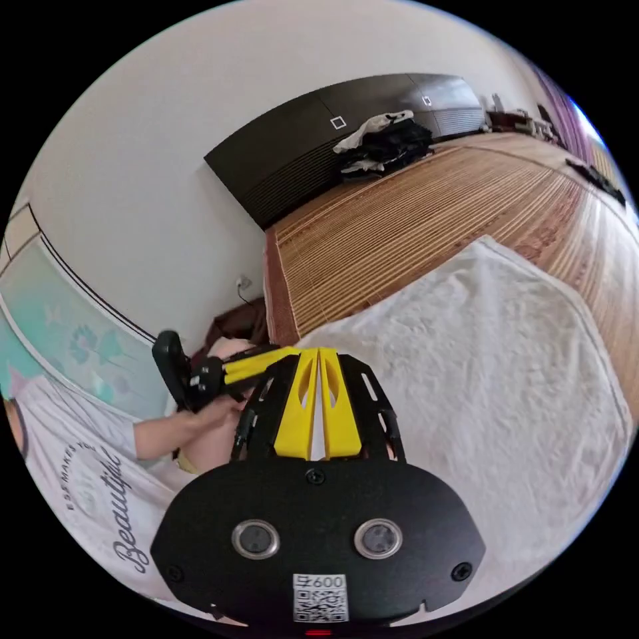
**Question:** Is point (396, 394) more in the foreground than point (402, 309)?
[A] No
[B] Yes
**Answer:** [B] Yes

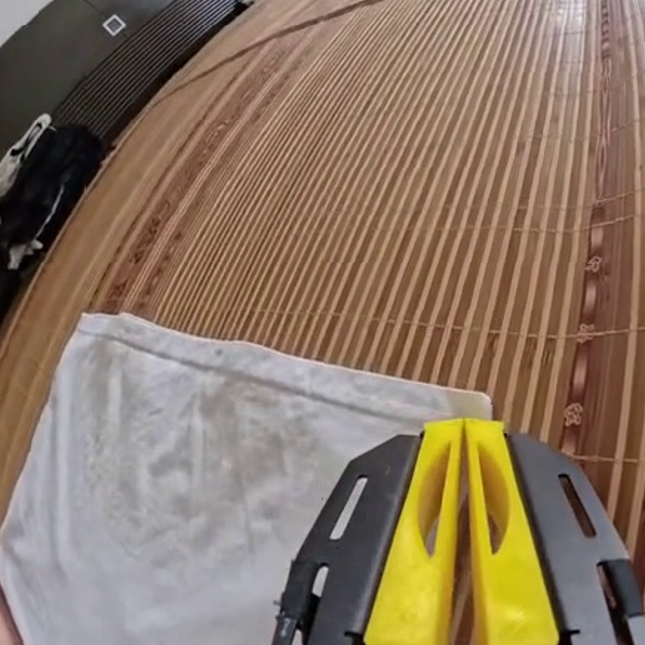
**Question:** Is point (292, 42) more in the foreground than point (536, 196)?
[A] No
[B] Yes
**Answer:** [A] No

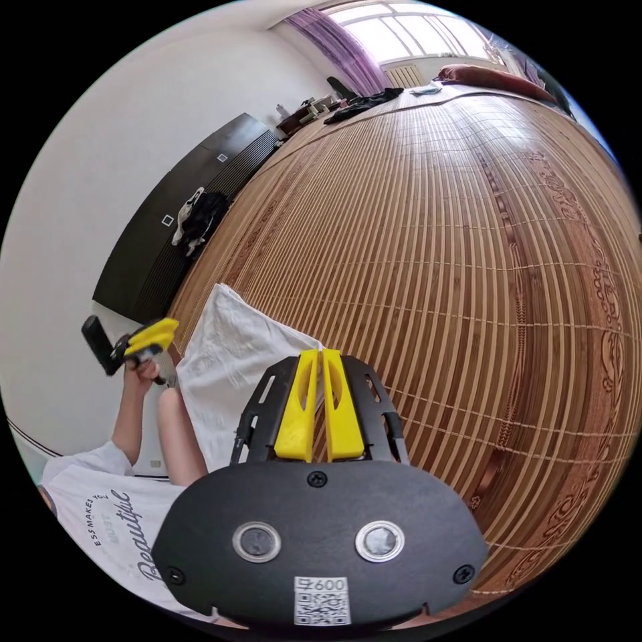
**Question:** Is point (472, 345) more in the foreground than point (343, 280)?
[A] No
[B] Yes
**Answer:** [B] Yes

